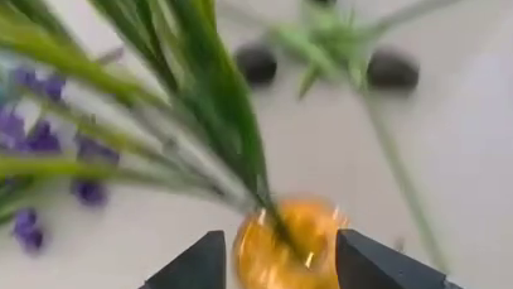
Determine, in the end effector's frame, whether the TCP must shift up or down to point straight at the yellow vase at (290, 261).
You'd move down.
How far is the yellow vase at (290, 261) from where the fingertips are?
Distance is 104 millimeters.
